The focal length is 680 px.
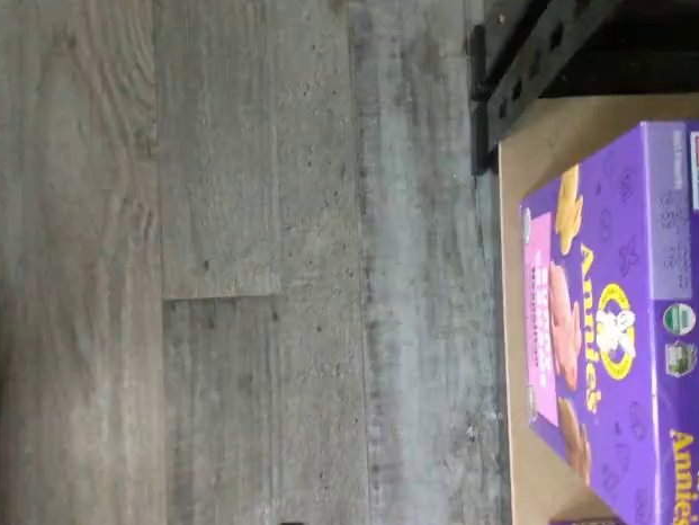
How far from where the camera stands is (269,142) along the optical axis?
0.494 m

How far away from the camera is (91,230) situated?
0.491 m

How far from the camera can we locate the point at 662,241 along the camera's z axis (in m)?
0.215

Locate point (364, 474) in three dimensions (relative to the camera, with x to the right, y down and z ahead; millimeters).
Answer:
(10, 150, 477)

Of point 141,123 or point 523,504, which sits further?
point 141,123

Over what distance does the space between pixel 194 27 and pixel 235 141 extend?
88 millimetres

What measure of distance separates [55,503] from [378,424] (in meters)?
0.231

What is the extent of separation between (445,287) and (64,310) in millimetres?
272

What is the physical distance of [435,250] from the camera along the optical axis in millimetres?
489

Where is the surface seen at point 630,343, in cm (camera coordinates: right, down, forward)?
(9.6, 2.7, 23.0)

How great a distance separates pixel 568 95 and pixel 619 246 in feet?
0.677

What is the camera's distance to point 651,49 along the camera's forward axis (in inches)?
14.29

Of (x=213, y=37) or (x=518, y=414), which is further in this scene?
(x=213, y=37)

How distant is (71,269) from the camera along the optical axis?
1.605 ft

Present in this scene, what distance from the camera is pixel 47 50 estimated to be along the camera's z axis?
501mm

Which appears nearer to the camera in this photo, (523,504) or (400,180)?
(523,504)

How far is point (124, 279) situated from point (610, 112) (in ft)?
1.132

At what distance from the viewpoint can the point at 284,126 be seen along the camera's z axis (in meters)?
0.495

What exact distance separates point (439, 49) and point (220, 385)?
290 millimetres

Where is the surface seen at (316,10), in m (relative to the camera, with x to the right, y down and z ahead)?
(-0.024, -0.183, 0.501)

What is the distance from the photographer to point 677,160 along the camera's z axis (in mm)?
216
